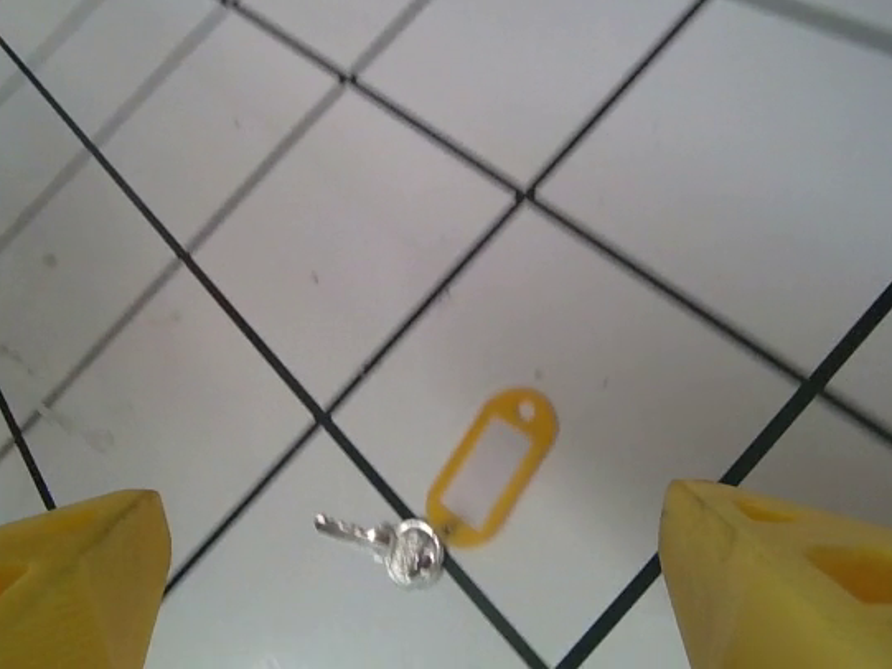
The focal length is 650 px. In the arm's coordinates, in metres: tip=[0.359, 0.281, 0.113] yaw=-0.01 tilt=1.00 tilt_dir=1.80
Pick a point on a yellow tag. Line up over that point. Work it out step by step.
Yellow tag: pixel (492, 468)
Spot straight below the gripper: (536, 568)
Error right in the picture ≈ -0.010 m
Error up in the picture ≈ 0.027 m
Picture right, in the arm's axes = (cos(yaw), sin(yaw)) = (cos(-0.01), sin(-0.01)) = (1.000, -0.010)
Picture up, in the arm's axes = (-sin(yaw), cos(yaw)) = (0.010, 1.000)
Move = error right × picture right + error up × picture up = -0.010 × (1.000, -0.010) + 0.027 × (0.010, 1.000) = (-0.010, 0.027) m
Target = tip + move = (0.359, 0.281) + (-0.010, 0.027) = (0.349, 0.308) m
Distance to move = √((-0.010)² + 0.027²) = 0.029 m
Lined up already (within 0.02 m)? 0.029 ≥ 0.02, so no
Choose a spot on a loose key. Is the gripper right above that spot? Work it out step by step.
Loose key: pixel (394, 546)
Spot straight below the gripper: (536, 568)
Error right in the picture ≈ -0.041 m
Error up in the picture ≈ 0.008 m
Picture right, in the arm's axes = (cos(yaw), sin(yaw)) = (cos(-0.01), sin(-0.01)) = (1.000, -0.010)
Picture up, in the arm's axes = (-sin(yaw), cos(yaw)) = (0.010, 1.000)
Move = error right × picture right + error up × picture up = -0.041 × (1.000, -0.010) + 0.008 × (0.010, 1.000) = (-0.041, 0.008) m
Target = tip + move = (0.359, 0.281) + (-0.041, 0.008) = (0.318, 0.289) m
Distance to move = √((-0.041)² + 0.008²) = 0.042 m
Lined up (within 0.02 m)? 0.042 ≥ 0.02, so no
